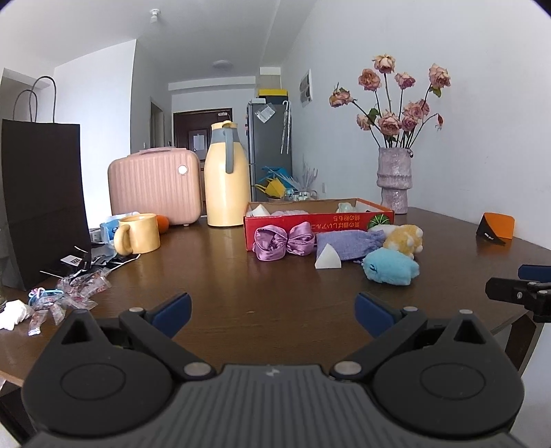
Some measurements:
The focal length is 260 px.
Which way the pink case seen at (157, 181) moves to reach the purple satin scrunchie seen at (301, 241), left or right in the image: right.
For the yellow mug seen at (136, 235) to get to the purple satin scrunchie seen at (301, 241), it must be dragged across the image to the right.
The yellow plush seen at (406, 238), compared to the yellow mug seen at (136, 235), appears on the right side in the image.
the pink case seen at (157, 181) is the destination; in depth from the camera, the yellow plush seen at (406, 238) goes farther
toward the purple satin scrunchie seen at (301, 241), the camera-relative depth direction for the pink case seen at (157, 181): closer
